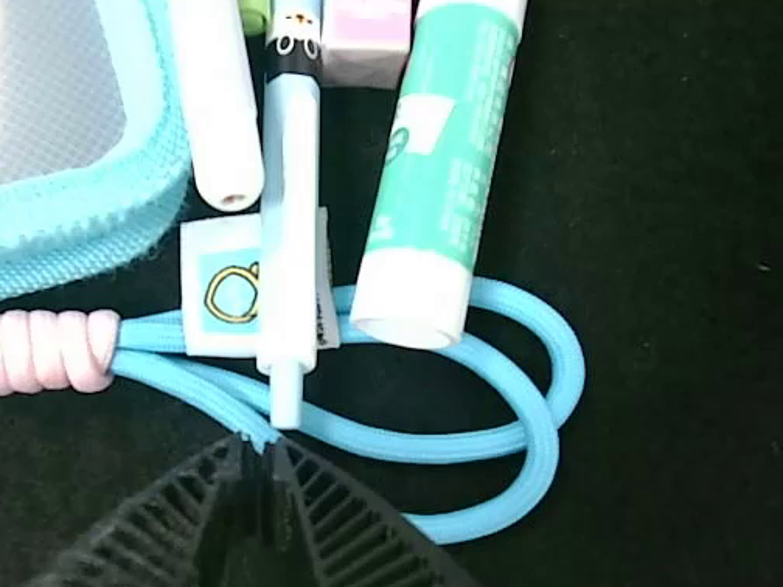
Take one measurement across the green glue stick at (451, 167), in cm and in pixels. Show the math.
Actual span ≈ 1.9 cm
Edges: (387, 155), (492, 175)
Apparent span = √((492 - 387)² + (175 - 155)²) = 107 px
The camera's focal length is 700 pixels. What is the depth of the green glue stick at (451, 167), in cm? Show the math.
Distance from the camera = focal length · actual span / apparent span = 700 · 1.9 / 107 = 12.4 cm
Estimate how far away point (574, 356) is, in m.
0.14
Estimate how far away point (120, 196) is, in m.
0.12
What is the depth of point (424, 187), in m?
0.12
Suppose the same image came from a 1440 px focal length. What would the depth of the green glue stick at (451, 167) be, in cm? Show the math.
Distance from the camera = focal length · actual span / apparent span = 1440 · 1.9 / 107 = 25.6 cm
